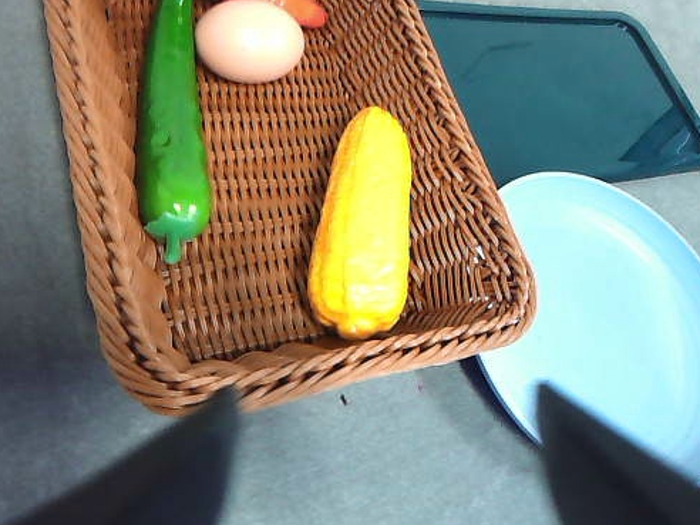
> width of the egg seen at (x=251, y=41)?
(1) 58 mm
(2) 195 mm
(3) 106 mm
1
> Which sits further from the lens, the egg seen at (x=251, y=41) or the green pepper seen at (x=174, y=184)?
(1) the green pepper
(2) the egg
2
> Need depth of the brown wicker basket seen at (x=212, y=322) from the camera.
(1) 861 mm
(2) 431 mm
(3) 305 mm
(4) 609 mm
3
